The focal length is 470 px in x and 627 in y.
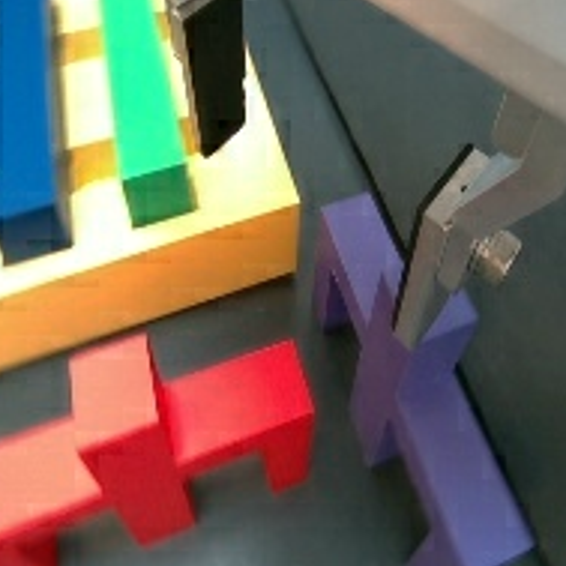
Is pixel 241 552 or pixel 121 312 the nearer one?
pixel 241 552

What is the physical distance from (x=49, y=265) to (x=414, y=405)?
0.202 metres

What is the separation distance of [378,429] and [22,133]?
0.234 meters

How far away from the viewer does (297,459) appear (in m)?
0.237

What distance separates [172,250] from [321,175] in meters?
0.147

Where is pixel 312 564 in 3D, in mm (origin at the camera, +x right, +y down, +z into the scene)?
(16, 111, 240)

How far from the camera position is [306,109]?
16.08 inches

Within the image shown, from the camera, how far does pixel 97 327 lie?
29.2 centimetres

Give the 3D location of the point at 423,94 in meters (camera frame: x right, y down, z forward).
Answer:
(0.100, -0.100, 0.336)

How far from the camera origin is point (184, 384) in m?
0.212

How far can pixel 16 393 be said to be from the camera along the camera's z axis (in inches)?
11.05

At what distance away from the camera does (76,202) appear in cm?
28.0

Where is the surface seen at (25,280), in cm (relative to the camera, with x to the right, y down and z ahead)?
(-14.1, -0.1, 25.4)

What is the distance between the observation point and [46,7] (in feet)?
1.110

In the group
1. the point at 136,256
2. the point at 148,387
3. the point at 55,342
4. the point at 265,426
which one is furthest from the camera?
the point at 55,342

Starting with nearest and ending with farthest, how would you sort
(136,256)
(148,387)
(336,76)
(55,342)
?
(148,387) → (136,256) → (55,342) → (336,76)

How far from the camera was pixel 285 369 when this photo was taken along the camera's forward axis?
216mm

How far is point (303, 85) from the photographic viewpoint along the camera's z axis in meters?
0.424

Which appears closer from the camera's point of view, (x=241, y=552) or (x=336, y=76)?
(x=241, y=552)

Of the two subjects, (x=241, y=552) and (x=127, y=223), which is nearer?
(x=241, y=552)

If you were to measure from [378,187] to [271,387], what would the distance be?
0.604ft

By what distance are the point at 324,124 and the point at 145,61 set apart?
6.23 inches

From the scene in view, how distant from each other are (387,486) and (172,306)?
15.7cm
